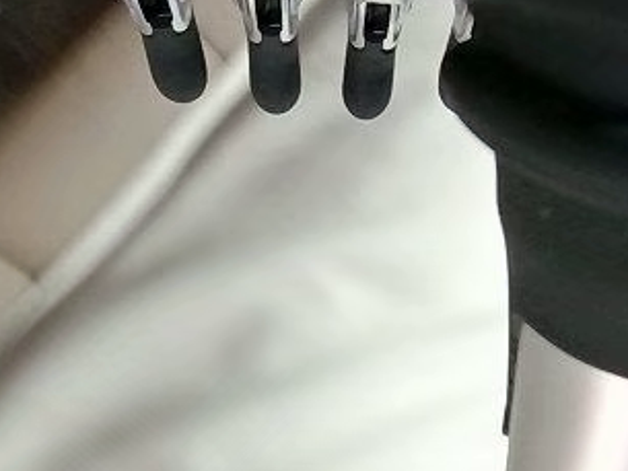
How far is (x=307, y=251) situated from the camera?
1.333ft

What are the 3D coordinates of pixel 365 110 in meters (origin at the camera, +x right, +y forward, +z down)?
(0.016, 0.191, -0.037)

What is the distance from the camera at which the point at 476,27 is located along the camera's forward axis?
0.214 ft

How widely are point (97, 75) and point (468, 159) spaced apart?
0.878ft

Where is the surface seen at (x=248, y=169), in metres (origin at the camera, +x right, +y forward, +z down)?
(-0.045, 0.459, -0.047)

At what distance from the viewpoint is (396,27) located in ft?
0.532

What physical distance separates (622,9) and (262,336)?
0.350 meters

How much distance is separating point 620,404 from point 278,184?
1.255 feet

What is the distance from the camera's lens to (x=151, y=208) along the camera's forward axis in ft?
1.526

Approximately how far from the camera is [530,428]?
7.8cm

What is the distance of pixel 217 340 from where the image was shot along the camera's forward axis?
1.272 feet

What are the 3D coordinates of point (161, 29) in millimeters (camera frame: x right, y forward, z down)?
(-38, 162, -51)

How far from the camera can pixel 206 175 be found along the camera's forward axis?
0.470 meters

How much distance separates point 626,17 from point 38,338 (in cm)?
43.3

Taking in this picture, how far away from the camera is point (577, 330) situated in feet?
0.218

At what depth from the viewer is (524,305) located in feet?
0.240

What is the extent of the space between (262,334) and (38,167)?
0.194 metres
